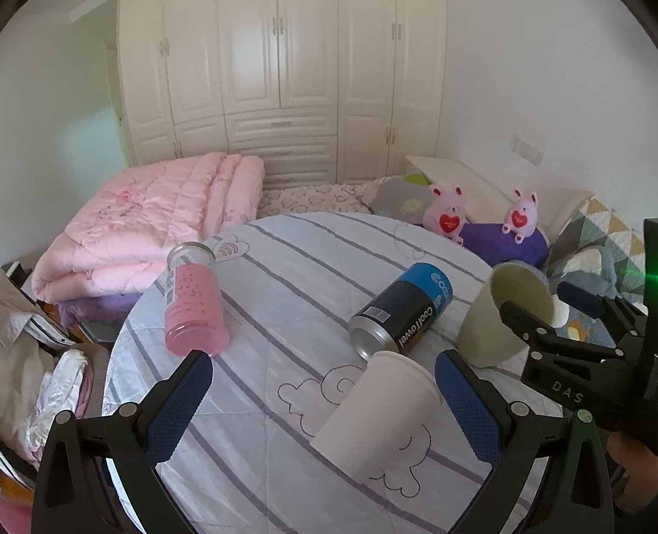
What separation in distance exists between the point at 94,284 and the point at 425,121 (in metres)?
2.233

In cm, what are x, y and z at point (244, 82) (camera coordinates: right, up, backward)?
(-55.8, 125.5, -144.9)

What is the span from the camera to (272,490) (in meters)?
0.157

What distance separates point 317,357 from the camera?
26.3 cm

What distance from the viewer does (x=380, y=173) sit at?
78.99 inches

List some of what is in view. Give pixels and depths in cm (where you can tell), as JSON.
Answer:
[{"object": "folded pink quilt", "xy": [153, 232], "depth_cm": 73.9}, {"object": "table", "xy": [249, 446], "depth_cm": 18.6}, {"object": "white paper cup", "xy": [380, 420], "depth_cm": 16.0}, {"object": "pink glass jar", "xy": [194, 310]}]

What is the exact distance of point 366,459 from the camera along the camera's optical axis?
146mm

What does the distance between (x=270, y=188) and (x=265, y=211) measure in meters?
0.691

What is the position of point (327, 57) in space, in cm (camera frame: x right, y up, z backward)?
(0.4, 141.0, -141.2)

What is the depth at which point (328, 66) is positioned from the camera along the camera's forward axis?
4.770 feet

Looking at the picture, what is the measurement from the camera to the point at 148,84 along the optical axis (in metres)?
1.269

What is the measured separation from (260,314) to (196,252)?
110 mm

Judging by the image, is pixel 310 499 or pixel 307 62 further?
pixel 307 62

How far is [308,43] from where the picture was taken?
52.37 inches

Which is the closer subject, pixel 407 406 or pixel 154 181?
pixel 407 406

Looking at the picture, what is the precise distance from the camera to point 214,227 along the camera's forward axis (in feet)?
2.817

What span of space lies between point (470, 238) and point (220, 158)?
1285 mm

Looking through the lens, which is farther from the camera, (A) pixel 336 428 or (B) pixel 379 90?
(B) pixel 379 90
